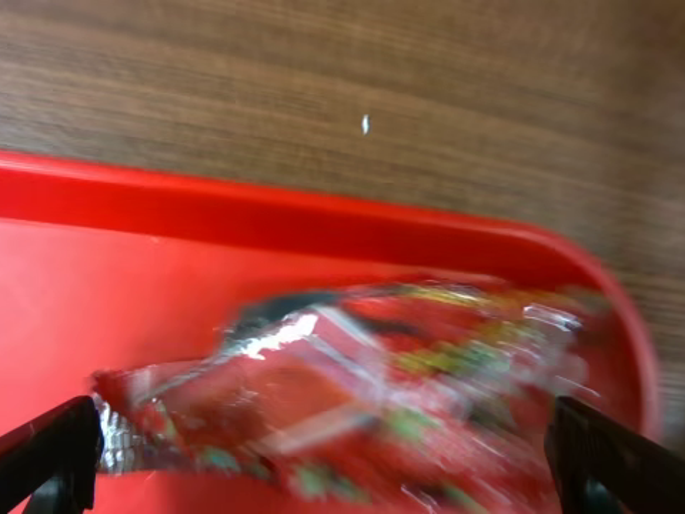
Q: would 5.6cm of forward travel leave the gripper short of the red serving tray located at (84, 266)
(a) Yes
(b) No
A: (b) No
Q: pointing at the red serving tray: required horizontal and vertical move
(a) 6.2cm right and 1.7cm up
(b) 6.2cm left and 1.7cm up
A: (b) 6.2cm left and 1.7cm up
